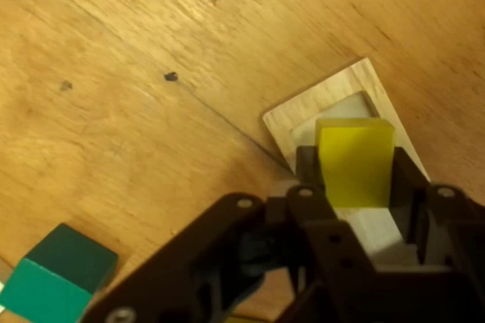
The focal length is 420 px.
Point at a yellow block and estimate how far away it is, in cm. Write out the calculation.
Position in the image: (355, 141)
Edges: (320, 162), (392, 162)
Apparent span = 392 − 320 = 72 px
Physical span ≈ 2.7 cm
Distance = focal length × physical span ÷ apparent span = 420 × 2.7 ÷ 72 = 15.8 cm
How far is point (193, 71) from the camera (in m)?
0.190
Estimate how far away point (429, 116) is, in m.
0.200
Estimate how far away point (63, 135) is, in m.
0.192
